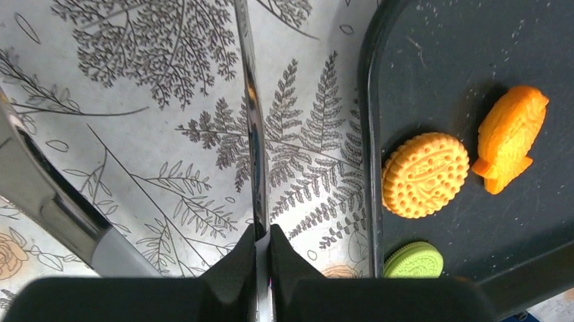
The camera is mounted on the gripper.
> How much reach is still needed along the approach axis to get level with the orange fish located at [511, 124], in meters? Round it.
~0.04m
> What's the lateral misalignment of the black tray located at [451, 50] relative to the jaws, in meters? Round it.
right by 0.09m
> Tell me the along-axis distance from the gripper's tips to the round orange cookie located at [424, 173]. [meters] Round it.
~0.03m
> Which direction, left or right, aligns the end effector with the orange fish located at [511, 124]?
right
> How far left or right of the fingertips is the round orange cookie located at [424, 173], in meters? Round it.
right by 0.08m
